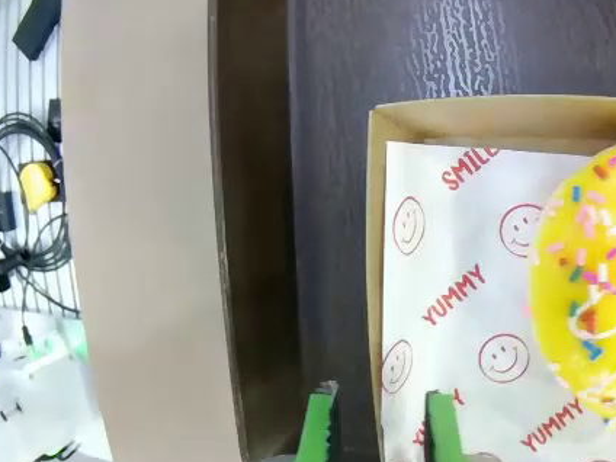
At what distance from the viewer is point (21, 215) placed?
71.8 centimetres

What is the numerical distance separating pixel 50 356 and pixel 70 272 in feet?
0.411

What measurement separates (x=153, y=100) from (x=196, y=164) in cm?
7.3

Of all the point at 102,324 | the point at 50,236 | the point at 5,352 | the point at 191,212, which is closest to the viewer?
the point at 191,212

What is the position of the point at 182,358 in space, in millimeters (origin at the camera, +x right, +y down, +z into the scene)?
(-122, 119, 484)

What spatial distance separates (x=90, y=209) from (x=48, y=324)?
332 mm

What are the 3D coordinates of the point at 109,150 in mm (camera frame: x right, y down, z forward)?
(-187, -78, 470)

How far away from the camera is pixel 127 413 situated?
52.6cm

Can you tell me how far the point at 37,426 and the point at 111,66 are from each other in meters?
0.467

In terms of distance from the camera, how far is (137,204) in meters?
0.470

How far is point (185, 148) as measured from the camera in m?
0.443

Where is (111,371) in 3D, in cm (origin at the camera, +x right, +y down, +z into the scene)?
(-21.2, 14.4, 52.0)

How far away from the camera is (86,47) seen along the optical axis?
46.1 cm

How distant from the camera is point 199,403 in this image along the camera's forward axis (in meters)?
0.488

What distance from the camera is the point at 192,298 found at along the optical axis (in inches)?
18.41

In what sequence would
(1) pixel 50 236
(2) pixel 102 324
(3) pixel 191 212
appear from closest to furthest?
(3) pixel 191 212
(2) pixel 102 324
(1) pixel 50 236

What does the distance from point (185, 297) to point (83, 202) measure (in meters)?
0.144

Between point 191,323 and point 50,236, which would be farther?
point 50,236

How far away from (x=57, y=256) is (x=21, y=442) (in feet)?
0.860

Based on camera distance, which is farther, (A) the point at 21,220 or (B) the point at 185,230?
(A) the point at 21,220

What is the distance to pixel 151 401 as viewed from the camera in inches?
20.04

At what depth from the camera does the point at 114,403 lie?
52.9 cm

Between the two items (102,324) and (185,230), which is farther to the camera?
(102,324)
